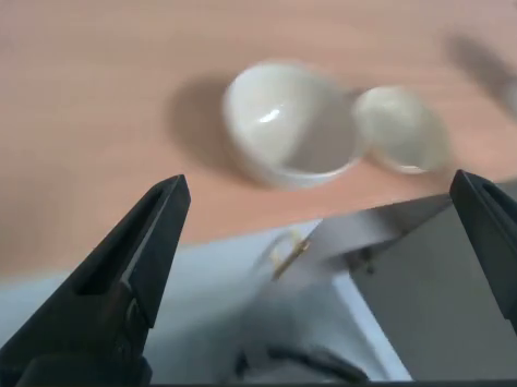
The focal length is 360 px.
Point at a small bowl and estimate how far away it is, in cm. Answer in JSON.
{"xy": [401, 129], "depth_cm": 49.5}
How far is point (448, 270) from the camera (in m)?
0.852
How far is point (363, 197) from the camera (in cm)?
42.3
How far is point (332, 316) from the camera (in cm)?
117.4
